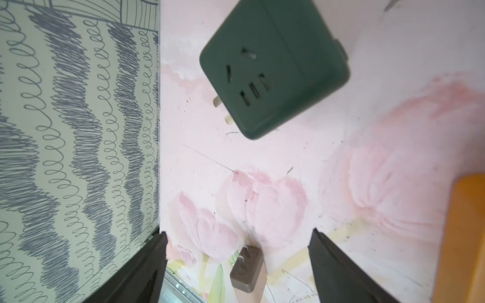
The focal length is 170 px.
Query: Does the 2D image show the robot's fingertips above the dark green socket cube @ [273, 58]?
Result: no
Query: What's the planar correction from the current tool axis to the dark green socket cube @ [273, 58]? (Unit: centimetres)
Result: 1.5 cm right; 8.7 cm up
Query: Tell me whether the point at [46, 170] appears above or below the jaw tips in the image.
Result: above
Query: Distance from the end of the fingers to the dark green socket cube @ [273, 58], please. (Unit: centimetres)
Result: 9.0 cm
